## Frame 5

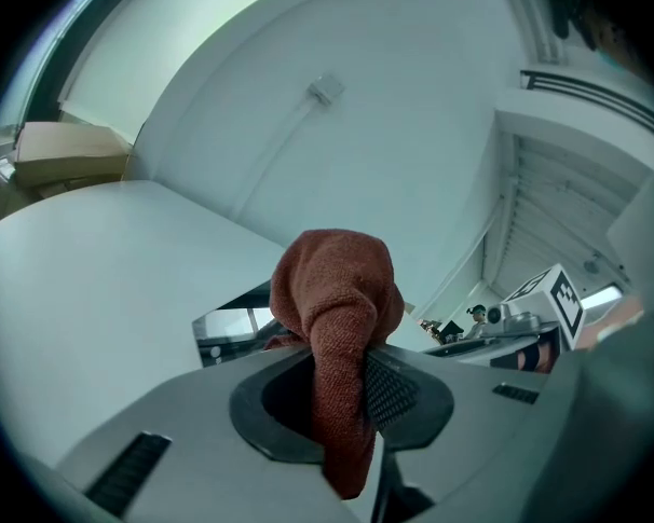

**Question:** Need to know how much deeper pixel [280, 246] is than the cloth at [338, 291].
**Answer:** 43.8 centimetres

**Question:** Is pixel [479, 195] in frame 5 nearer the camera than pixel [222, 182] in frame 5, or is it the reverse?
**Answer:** pixel [222, 182] in frame 5

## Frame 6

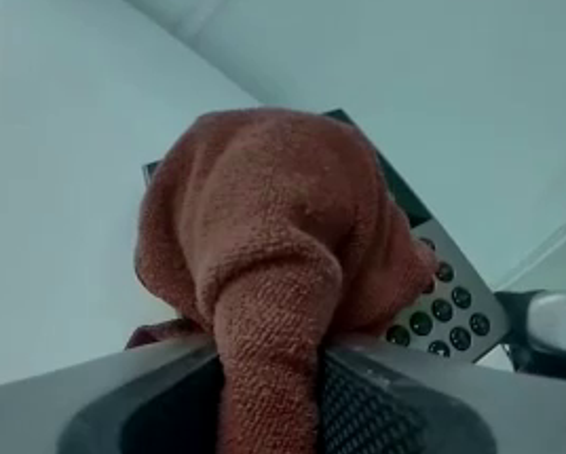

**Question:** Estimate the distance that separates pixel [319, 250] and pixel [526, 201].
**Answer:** 143.6 centimetres

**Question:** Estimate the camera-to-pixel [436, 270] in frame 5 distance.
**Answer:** 128.9 centimetres

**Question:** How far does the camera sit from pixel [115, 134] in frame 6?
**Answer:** 20.2 centimetres

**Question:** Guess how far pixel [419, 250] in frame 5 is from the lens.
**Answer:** 97.8 centimetres

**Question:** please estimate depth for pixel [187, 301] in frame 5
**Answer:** 16.5 centimetres

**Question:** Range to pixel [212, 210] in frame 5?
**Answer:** 42.2 centimetres

